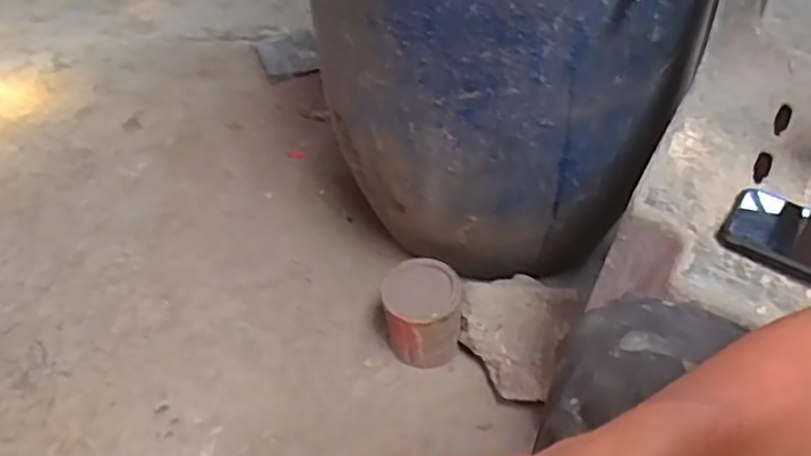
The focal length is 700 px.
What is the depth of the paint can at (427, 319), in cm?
94.5
